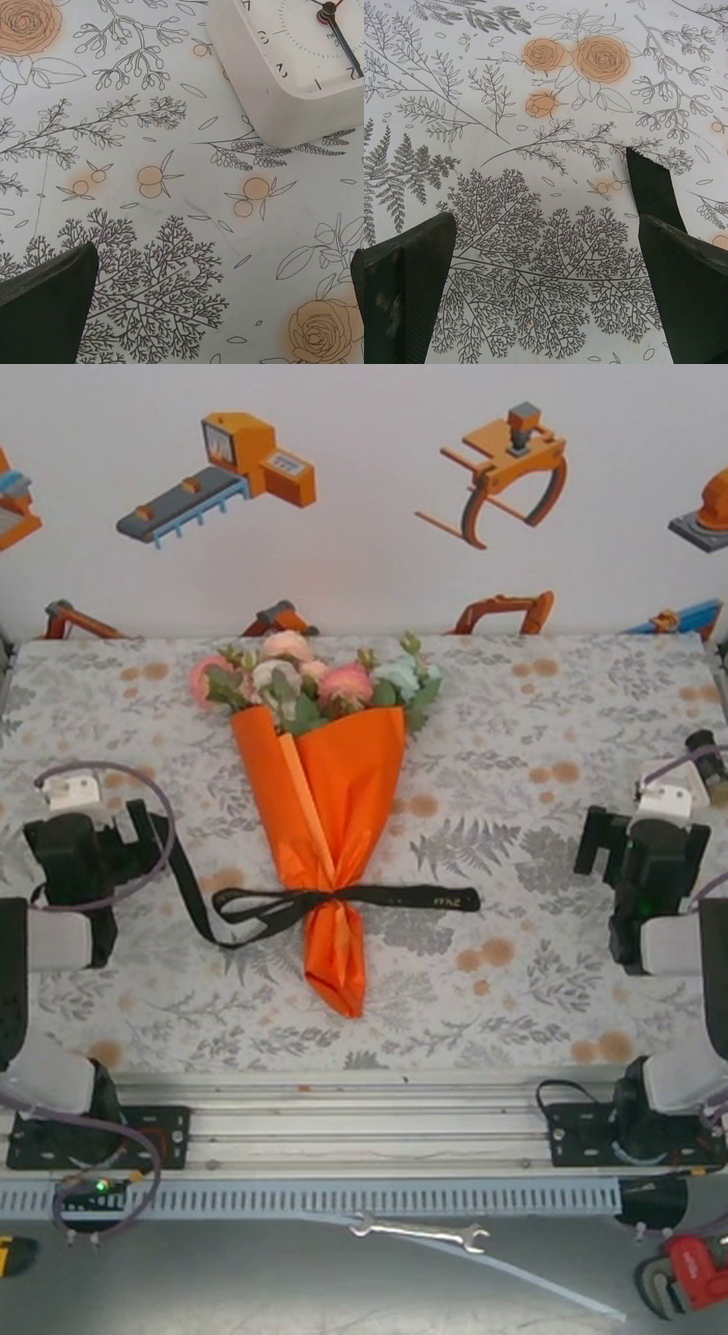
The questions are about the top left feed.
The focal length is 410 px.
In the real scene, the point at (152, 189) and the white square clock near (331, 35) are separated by 10.1 cm, point to point.
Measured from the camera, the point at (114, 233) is 17.7 cm away.
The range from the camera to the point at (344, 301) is 16.3 cm.
